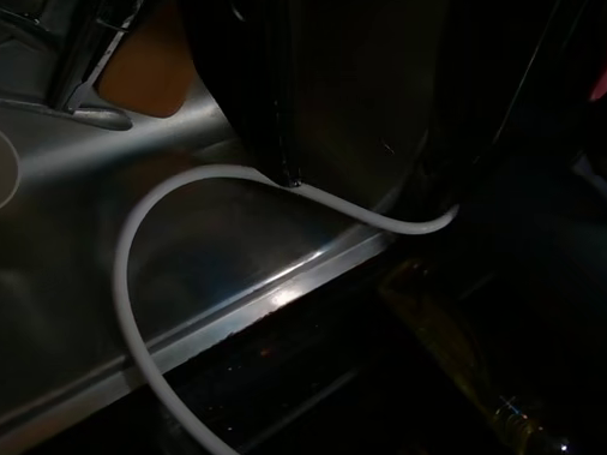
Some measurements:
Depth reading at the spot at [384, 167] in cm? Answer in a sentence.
From where the picture was taken, the spot at [384, 167] is about 44.1 cm away.
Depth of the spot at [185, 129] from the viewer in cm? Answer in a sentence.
In this image, the depth of the spot at [185, 129] is roughly 47.5 cm.
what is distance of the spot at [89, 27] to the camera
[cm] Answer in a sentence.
The camera is separated from the spot at [89, 27] by 36.5 cm.
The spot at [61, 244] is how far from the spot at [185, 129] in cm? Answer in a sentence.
Going straight from the spot at [185, 129] to the spot at [61, 244] covers 15.9 cm.
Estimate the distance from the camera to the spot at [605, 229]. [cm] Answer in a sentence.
Along the camera's viewing axis, the spot at [605, 229] is 38.5 cm out.
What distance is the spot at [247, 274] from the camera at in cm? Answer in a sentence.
Along the camera's viewing axis, the spot at [247, 274] is 41.1 cm out.
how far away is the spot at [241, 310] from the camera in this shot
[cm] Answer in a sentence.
The image puts the spot at [241, 310] at a depth of 40.0 cm.
